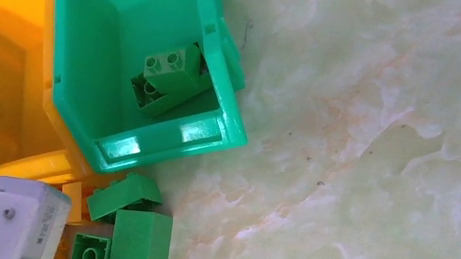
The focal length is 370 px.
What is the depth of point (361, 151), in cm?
23.8
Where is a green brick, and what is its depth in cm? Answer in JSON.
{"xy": [136, 192], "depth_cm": 26.6}
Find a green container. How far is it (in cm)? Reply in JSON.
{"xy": [130, 7], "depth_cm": 34.2}
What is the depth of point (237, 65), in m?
0.24
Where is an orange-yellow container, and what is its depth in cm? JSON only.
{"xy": [3, 128], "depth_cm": 34.9}
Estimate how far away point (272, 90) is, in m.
0.27
